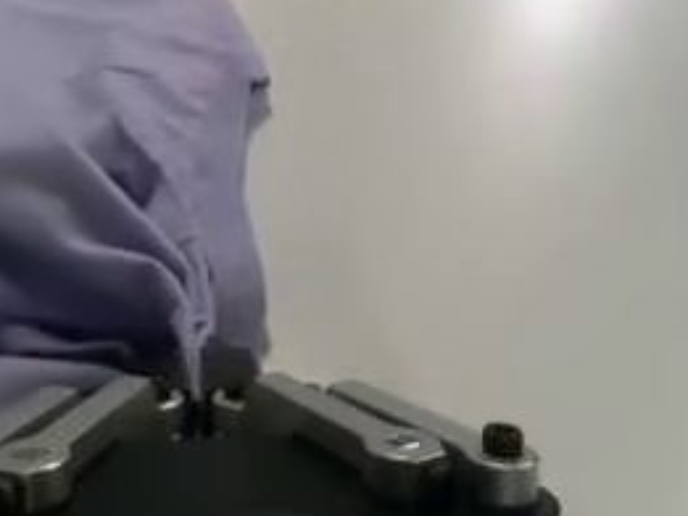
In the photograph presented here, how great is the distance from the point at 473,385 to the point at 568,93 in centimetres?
17.7

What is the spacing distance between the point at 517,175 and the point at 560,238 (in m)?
0.036

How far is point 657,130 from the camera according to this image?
356 mm

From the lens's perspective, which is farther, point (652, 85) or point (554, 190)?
point (652, 85)

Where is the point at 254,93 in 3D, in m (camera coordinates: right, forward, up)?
(-0.037, 0.350, 0.067)

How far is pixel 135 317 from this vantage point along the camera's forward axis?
0.252 metres

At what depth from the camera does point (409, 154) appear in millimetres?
327

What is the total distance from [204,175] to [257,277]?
0.164ft

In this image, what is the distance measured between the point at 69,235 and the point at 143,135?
0.057m

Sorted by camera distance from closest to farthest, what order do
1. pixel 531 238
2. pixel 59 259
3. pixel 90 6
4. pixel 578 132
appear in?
pixel 59 259
pixel 531 238
pixel 578 132
pixel 90 6

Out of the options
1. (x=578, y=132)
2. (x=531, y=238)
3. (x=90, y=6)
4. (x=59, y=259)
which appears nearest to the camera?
(x=59, y=259)

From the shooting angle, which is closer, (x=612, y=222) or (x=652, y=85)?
(x=612, y=222)

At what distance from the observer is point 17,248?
0.804ft

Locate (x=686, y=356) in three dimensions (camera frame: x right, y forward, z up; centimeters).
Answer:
(9.3, 25.8, -2.7)

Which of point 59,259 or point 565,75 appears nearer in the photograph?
point 59,259

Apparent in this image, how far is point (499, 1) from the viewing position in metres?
0.442

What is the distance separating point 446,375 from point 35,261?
12.1 centimetres

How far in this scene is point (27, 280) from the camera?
0.809ft

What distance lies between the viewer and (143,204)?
27.9 cm

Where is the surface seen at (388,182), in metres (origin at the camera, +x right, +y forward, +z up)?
(0.015, 0.310, 0.026)

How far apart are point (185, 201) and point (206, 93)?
0.246ft

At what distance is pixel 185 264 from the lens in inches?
10.21

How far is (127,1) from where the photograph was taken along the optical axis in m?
0.403
